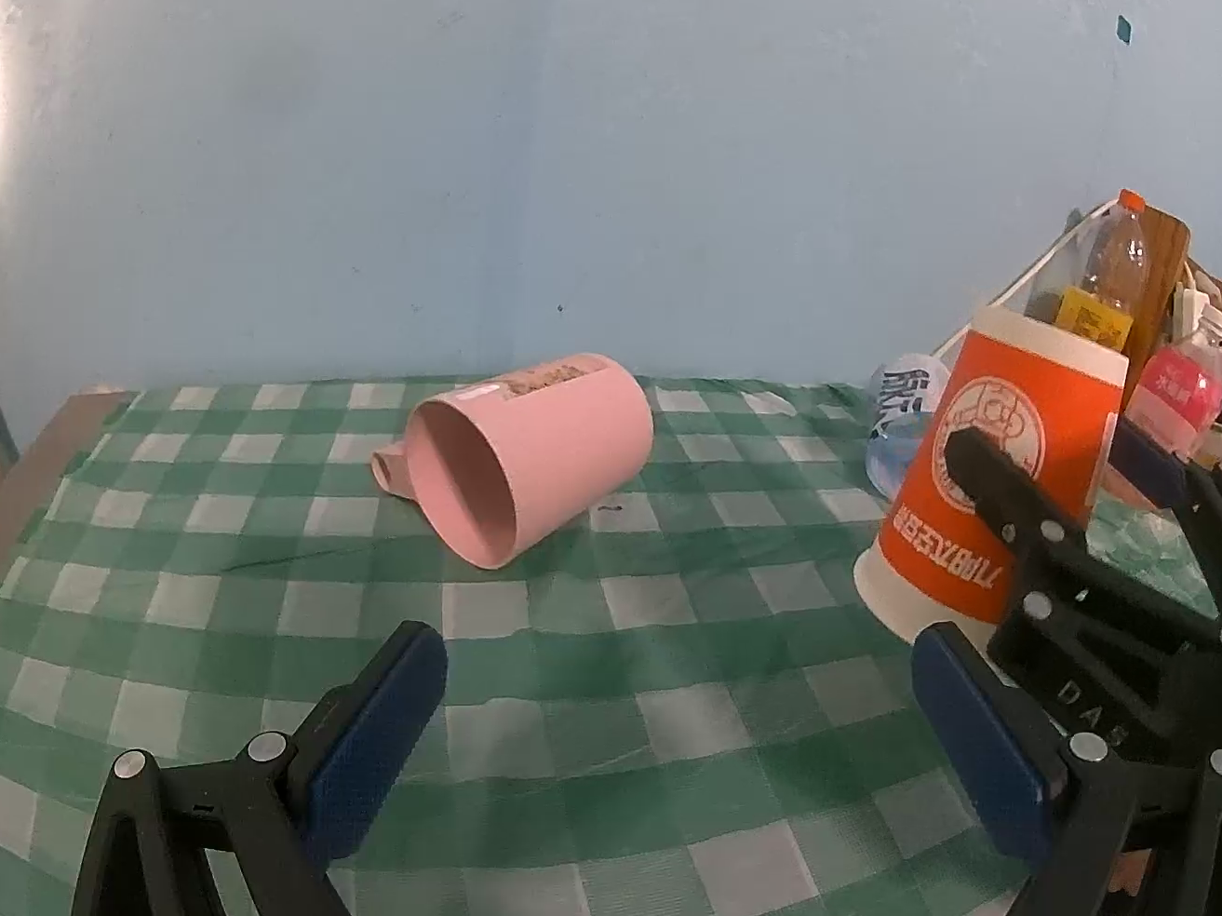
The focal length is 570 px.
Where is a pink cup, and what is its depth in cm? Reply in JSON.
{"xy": [521, 451], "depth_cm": 20.1}
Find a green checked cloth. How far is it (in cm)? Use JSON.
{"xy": [677, 803], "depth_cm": 15.8}
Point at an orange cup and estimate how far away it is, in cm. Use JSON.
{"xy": [1033, 383], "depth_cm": 14.3}
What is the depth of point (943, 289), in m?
0.46
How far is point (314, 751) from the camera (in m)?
0.06
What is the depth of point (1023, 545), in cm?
12.0
